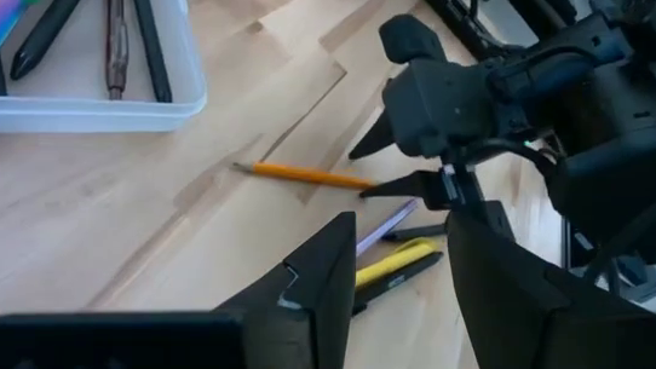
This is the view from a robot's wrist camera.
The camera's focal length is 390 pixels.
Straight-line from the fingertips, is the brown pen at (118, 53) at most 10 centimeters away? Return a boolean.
false
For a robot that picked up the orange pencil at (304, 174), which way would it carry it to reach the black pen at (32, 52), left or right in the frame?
left
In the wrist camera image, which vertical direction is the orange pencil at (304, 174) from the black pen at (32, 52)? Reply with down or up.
down
